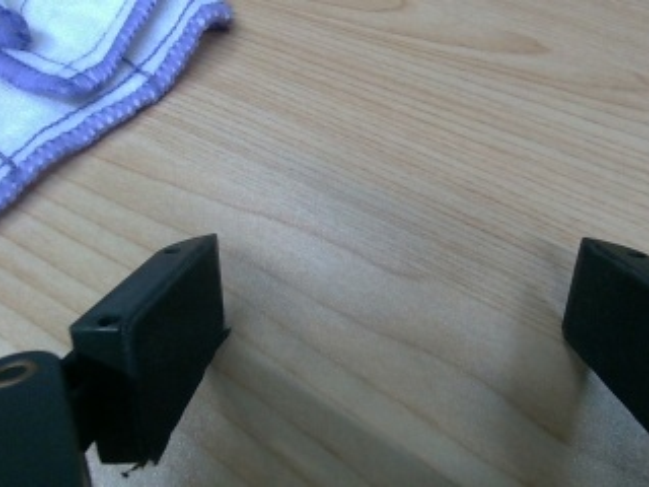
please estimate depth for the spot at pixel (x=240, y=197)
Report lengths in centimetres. 11.9
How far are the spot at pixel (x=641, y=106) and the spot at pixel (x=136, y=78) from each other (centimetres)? 15.4
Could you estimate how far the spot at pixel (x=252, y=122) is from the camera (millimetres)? 132
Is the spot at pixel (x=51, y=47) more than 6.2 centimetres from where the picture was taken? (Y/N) Y.
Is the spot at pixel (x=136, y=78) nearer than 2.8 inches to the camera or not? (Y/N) N.
